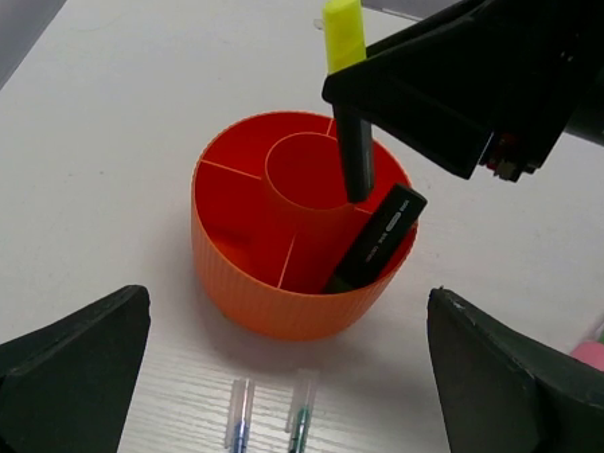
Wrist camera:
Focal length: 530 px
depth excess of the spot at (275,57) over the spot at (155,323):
18.4cm
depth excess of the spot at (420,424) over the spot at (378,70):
13.5cm
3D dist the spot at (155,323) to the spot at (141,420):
6.8cm
